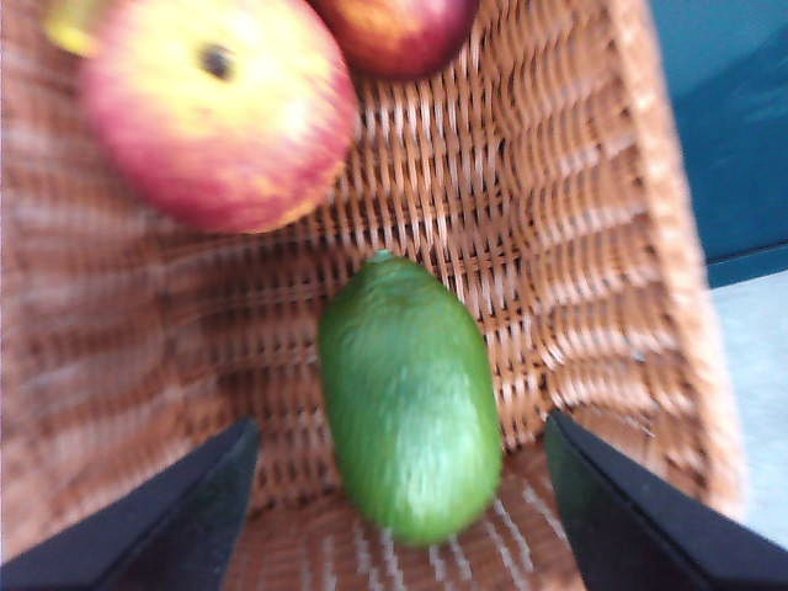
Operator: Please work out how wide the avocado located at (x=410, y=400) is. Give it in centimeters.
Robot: 5.1cm
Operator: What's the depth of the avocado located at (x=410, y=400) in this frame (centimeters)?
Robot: 15.2cm
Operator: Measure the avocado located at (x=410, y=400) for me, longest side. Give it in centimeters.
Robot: 8.7cm
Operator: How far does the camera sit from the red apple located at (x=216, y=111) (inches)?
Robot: 5.4in
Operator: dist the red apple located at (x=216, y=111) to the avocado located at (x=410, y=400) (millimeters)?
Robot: 89mm
